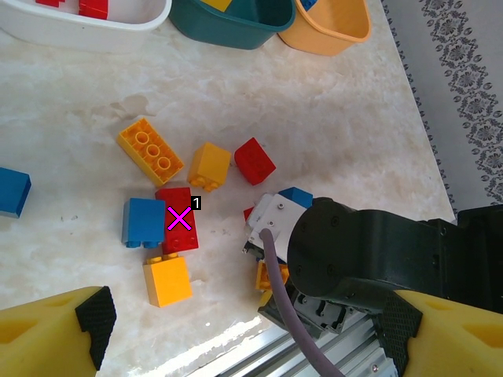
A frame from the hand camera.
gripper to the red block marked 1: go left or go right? left
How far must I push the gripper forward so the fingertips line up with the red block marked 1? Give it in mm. around 193 mm
